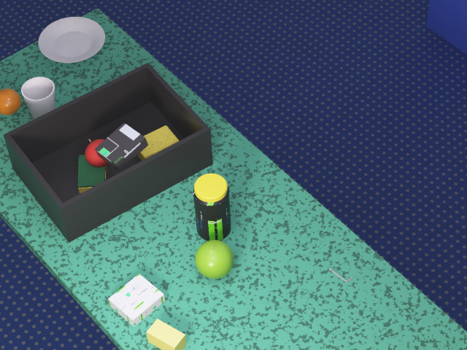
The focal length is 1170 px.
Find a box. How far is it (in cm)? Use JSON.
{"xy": [136, 300], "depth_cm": 242.0}
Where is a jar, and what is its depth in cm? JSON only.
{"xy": [211, 207], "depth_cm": 244.4}
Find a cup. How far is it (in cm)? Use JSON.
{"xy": [39, 95], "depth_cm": 278.8}
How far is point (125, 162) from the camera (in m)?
2.565
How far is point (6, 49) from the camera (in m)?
4.055
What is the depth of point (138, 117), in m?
2.783
